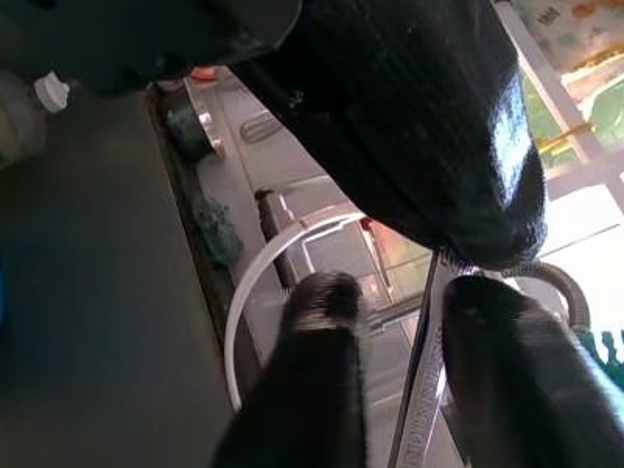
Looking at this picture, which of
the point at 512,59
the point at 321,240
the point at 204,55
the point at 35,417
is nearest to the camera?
the point at 204,55

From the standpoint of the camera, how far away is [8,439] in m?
0.488

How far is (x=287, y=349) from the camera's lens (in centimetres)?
7.7

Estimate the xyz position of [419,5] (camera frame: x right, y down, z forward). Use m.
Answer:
(0.013, -0.027, 0.073)

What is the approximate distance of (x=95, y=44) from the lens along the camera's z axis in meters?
0.068

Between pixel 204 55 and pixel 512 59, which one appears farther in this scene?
pixel 512 59

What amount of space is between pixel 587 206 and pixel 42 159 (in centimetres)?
50.3

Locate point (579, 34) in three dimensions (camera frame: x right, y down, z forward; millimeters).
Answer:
(266, -198, 613)

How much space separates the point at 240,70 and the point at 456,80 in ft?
0.090

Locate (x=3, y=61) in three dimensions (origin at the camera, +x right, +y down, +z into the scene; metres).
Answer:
(-0.265, -0.148, 0.549)

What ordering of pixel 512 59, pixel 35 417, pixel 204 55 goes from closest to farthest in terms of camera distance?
pixel 204 55 < pixel 512 59 < pixel 35 417

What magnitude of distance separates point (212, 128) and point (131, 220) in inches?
5.17

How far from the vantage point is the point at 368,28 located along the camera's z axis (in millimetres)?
71

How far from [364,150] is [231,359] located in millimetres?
397

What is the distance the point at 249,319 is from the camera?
1.634 ft

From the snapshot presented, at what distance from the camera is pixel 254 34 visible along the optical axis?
6.2cm

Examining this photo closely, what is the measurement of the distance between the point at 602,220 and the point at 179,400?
41.7 cm

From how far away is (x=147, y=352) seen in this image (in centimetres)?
49.1

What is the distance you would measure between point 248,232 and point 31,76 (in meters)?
0.239

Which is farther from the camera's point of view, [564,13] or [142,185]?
[564,13]

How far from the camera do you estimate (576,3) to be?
0.625 m

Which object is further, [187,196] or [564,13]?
[564,13]

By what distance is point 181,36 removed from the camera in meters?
0.063
